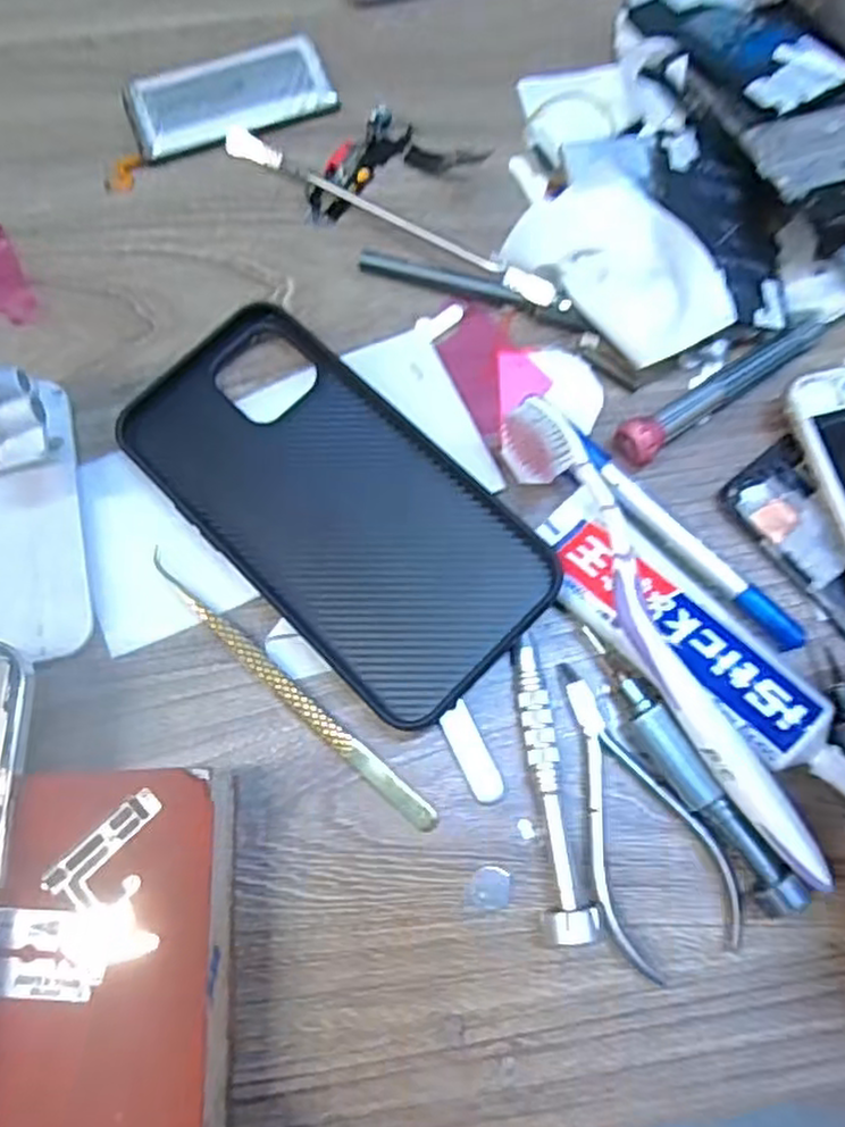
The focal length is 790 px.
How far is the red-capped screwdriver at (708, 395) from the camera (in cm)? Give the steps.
Opposite edges: (621, 458), (813, 321)
Real size parallel to the image plane ≈ 9.1 cm
Size in pixels = √((813 − 621)² + (458 − 321)²) = 236 px
Distance = focal length × real size / size in pixels = 790 × 9.1 / 236 = 30.5 cm
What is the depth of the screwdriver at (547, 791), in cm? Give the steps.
Opposite edges: (517, 646), (577, 947)
Real size parallel to the image plane ≈ 10.1 cm
Size in pixels = √((577 − 517)² + (947 − 646)²) = 307 px
Distance = focal length × real size / size in pixels = 790 × 10.1 / 307 = 26.0 cm
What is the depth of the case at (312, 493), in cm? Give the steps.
Opposite edges: (187, 353), (496, 662)
Real size parallel to the image plane ≈ 16.0 cm
Size in pixels = √((496 − 187)² + (662 − 353)²) = 437 px
Distance = focal length × real size / size in pixels = 790 × 16.0 / 437 = 28.9 cm
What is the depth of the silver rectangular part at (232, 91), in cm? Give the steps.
Opposite edges: (130, 126), (325, 69)
Real size parallel to the image plane ≈ 9.0 cm
Size in pixels = √((325 − 130)² + (126 − 69)²) = 203 px
Distance = focal length × real size / size in pixels = 790 × 9.0 / 203 = 35.0 cm
